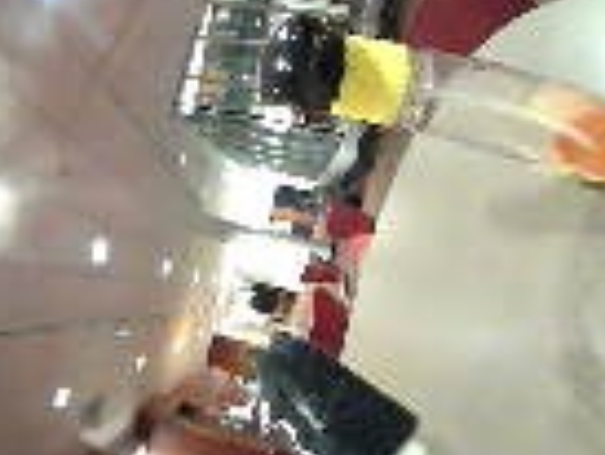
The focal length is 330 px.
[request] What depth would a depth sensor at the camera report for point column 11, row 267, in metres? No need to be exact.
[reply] About 2.0 meters.
